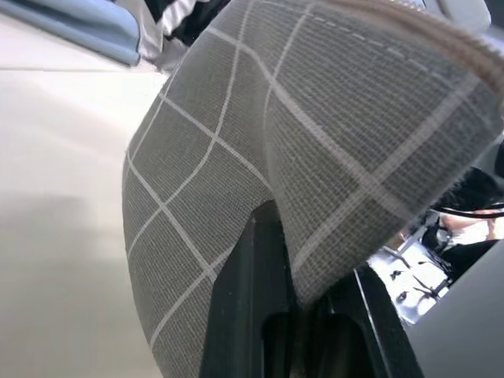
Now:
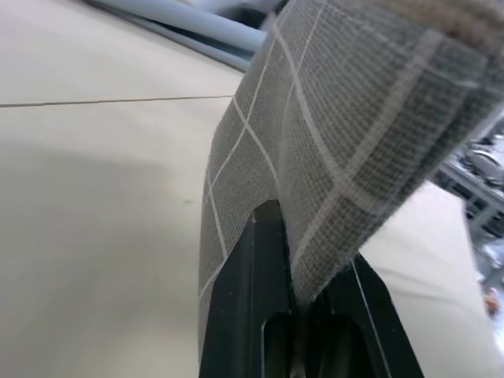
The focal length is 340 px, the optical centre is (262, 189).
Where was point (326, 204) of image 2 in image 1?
moved
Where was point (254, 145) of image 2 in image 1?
moved
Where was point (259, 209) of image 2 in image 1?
on the gripper
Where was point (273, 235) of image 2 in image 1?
on the gripper
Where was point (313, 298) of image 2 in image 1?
on the gripper
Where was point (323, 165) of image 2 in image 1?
moved
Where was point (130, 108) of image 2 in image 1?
out of view
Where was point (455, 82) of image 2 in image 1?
on the gripper
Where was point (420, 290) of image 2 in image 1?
hidden
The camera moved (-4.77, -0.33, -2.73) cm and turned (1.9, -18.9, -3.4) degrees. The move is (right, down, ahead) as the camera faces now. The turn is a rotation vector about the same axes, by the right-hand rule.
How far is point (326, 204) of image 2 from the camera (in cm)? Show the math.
Match in image 1: it moved, so can't triangulate
Depth ≈ 6.1 cm
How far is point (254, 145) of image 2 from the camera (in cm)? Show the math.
Match in image 1: it moved, so can't triangulate
Depth ≈ 11.8 cm
